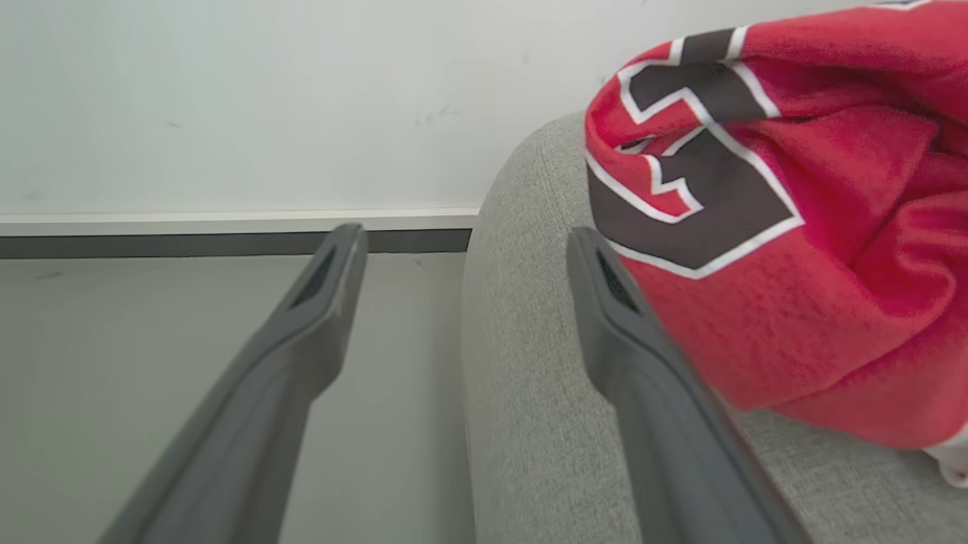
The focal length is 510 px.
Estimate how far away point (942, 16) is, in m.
0.104
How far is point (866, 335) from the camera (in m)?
0.110
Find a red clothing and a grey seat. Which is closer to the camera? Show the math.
Red clothing: at (866, 163), depth: about 11.5 cm
Grey seat: at (866, 490), depth: about 13.8 cm
Depths: 11.5 < 13.8
Closer: red clothing
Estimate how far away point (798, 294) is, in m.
0.115
